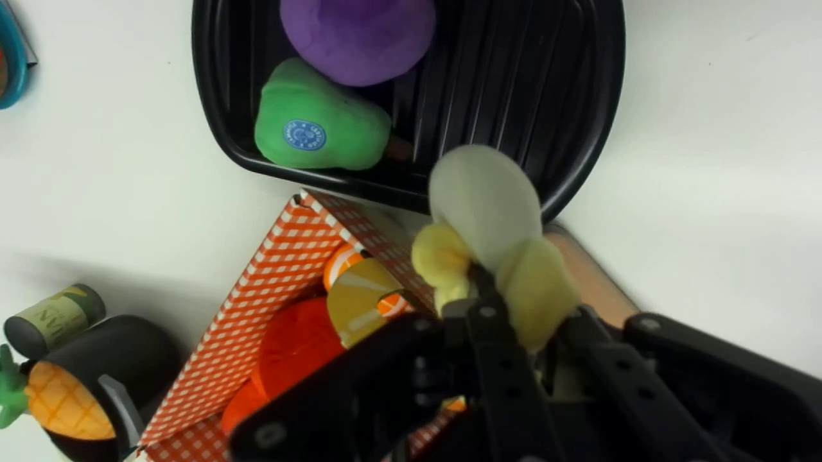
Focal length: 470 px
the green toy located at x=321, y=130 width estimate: 7.7 centimeters
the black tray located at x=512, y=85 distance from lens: 28.2 centimeters
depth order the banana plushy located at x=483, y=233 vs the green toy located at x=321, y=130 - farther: the green toy
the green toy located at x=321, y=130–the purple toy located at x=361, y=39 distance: 5.6 centimeters
